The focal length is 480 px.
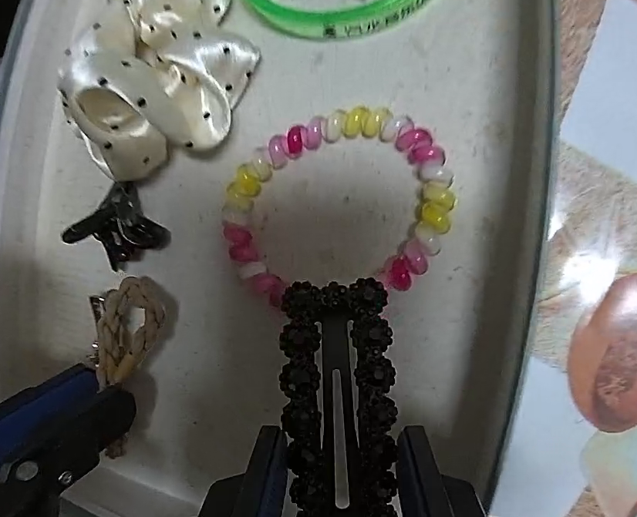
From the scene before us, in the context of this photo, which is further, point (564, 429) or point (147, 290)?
point (147, 290)

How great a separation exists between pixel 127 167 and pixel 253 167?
0.042 m

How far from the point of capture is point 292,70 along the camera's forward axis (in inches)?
6.07

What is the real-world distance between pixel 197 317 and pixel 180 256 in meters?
0.023

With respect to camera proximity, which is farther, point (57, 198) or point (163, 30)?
point (57, 198)

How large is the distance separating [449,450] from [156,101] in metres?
0.139

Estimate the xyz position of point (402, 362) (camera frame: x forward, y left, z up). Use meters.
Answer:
(0.143, -0.026, -0.032)

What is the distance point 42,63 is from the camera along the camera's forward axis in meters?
0.183

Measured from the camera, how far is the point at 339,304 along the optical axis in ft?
0.395

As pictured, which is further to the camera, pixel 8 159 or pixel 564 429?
pixel 8 159

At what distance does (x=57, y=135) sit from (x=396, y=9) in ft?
0.517

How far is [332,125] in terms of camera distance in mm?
148

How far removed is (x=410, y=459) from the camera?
0.099 meters

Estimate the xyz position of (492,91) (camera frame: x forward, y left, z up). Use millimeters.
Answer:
(135, -53, 54)

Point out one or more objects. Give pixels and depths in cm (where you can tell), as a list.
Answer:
- bracelet (345, 199)
- black beaded snap clip (341, 414): 11.5 cm

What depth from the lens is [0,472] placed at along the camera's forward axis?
0.103 metres

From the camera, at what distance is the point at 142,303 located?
0.505 feet

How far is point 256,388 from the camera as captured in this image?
158 mm
